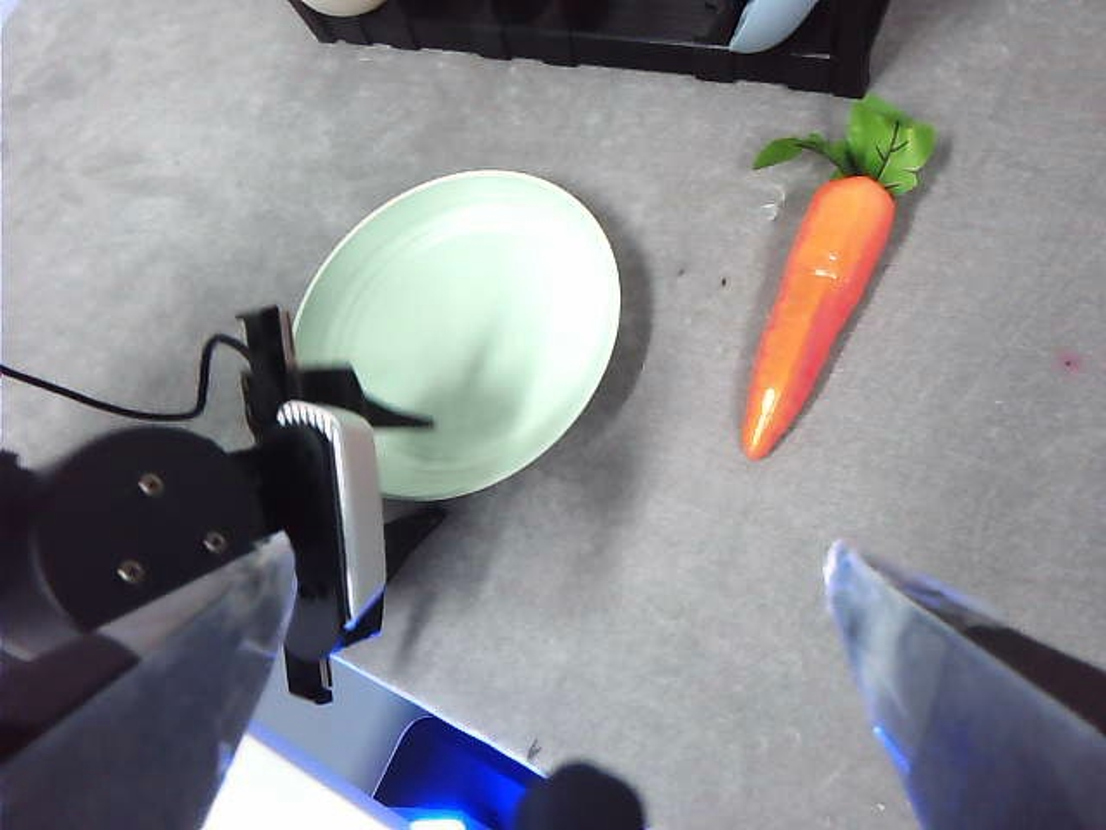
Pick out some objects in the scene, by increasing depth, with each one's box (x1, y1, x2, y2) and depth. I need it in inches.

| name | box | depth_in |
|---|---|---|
| orange toy carrot | [741, 95, 935, 460] | 14.1 |
| black dish rack | [289, 0, 890, 97] | 16.0 |
| light green plate | [296, 171, 620, 500] | 17.8 |

